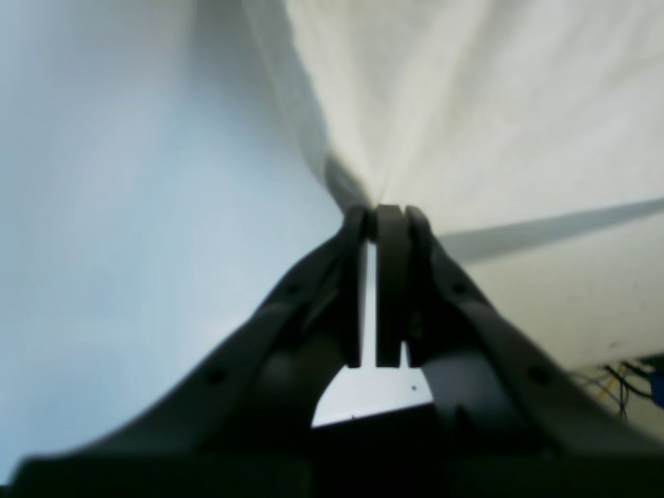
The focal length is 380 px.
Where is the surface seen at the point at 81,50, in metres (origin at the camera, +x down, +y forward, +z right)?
(-0.106, 0.218, -0.132)

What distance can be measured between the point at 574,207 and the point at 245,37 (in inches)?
7.89

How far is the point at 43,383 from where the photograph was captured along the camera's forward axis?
221mm

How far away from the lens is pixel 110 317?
0.216 meters

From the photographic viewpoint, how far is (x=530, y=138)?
0.180 m

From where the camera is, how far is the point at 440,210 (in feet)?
0.589

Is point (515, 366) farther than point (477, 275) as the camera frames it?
No

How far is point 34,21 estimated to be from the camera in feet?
0.726

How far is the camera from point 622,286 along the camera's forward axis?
189 millimetres

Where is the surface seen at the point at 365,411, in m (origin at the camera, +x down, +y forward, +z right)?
(0.085, 0.195, 0.018)

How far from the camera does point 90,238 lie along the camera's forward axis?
21.7 centimetres

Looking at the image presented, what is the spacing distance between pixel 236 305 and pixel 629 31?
0.261 meters

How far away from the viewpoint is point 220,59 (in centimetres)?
21.0

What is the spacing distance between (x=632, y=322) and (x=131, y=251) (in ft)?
0.906

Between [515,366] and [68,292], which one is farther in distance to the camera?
[68,292]

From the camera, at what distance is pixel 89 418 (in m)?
0.218

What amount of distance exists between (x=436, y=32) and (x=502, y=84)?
0.041 m

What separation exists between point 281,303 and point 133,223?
16.2 cm

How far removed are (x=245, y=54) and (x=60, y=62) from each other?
99 millimetres

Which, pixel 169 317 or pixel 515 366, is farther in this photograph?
pixel 169 317

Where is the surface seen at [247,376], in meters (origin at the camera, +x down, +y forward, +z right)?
(0.021, 0.064, -0.014)
